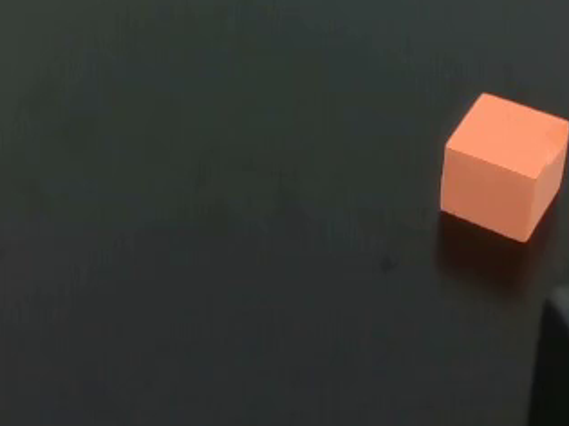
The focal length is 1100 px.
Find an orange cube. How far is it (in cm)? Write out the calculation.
Position in the image: (506, 154)
Opposite edges: (482, 224), (523, 106)
Apparent size = √((523 − 482)² + (224 − 106)²) = 125 px
Physical size ≈ 4.9 cm
Distance = focal length × physical size / apparent size = 1100 × 4.9 / 125 = 43.1 cm
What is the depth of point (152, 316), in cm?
41.4
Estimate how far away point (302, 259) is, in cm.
42.9
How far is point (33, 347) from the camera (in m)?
0.408
